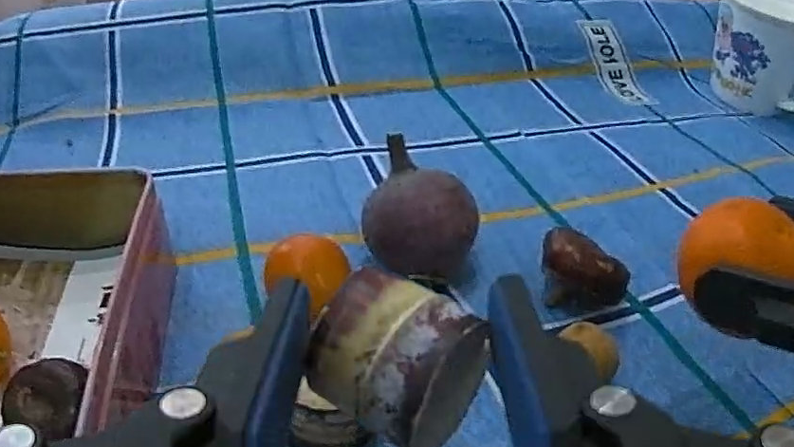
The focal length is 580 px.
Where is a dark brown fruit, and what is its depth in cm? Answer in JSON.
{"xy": [581, 267], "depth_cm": 22.1}
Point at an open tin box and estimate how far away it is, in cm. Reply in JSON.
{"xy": [134, 181], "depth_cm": 22.9}
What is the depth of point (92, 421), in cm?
12.4
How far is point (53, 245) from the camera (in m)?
0.240
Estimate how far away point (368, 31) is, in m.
0.427
